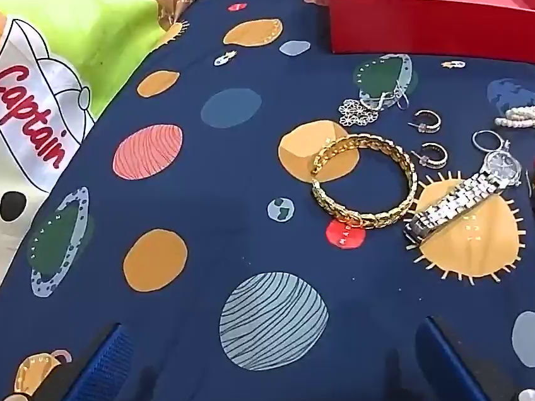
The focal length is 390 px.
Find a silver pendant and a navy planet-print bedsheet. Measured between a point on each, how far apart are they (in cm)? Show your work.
Silver pendant: pixel (356, 110), depth: about 23.4 cm
Navy planet-print bedsheet: pixel (207, 281), depth: about 17.7 cm
Gap across the image: about 12.7 cm
Depth gap = 23.4 - 17.7 = 5.7 cm
Straight-line distance = sqrt(gap across the image^2 + depth gap^2) = sqrt(12.7^2 + 5.7^2) = 13.9 cm
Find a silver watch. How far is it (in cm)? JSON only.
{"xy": [467, 194], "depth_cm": 18.3}
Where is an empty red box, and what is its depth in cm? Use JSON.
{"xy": [460, 35], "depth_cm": 24.3}
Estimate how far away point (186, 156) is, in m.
0.228
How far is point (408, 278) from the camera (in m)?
0.166
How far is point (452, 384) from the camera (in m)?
0.086
